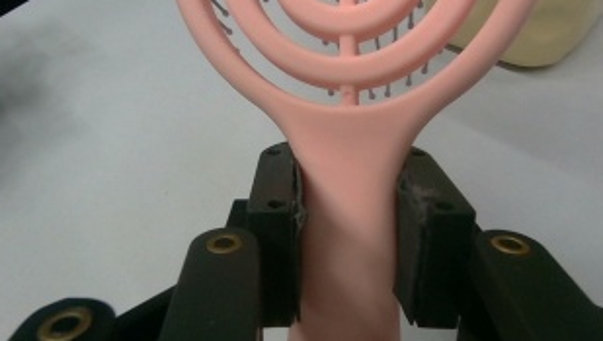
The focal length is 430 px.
the point at (116, 258) observed depth ... 0.221 m.
the point at (24, 303) distance from the point at (303, 6) ... 0.225 m.
direct distance the point at (520, 8)–the point at (434, 30) ... 0.013 m.
the point at (24, 303) observed depth ... 0.218 m.
